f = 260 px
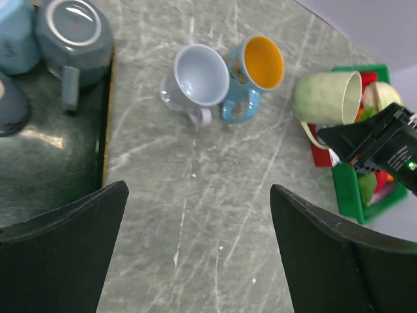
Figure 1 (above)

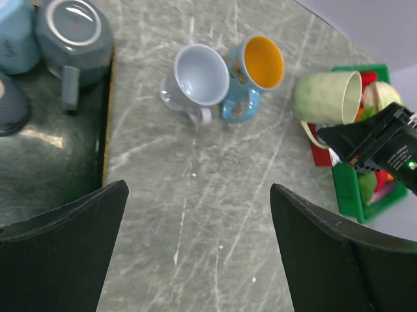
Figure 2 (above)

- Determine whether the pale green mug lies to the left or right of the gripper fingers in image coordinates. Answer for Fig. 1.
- right
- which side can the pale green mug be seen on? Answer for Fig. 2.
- right
